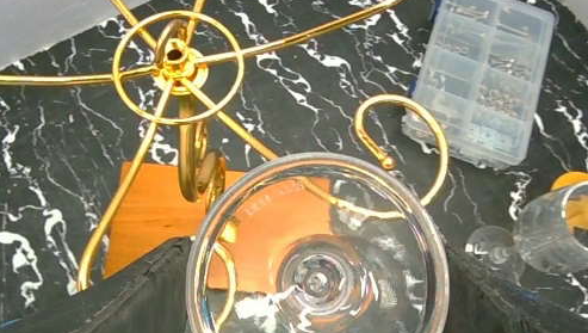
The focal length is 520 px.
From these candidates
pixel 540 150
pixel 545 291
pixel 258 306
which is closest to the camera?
pixel 258 306

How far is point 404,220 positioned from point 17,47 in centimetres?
55.7

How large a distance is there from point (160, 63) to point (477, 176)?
43.9cm

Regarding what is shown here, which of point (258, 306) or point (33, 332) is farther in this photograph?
point (258, 306)

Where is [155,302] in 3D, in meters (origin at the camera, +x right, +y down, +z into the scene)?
(-0.031, 0.030, 0.116)

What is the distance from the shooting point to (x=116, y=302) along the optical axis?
97mm

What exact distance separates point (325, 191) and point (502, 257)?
469mm

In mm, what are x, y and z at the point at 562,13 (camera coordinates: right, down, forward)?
(349, -198, 658)

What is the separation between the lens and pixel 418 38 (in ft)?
2.060

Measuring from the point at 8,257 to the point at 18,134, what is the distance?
0.129 metres

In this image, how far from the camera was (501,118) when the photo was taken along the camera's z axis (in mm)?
557

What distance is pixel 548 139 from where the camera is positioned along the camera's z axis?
23.50 inches

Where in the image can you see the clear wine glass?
(316, 284)

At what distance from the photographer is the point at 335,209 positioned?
5.45 inches

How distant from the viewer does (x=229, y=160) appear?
1.833 ft

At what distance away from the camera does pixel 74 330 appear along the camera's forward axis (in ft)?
0.274

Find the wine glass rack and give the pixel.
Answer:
(173, 54)

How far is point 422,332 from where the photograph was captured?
0.127m

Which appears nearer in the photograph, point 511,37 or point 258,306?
point 258,306
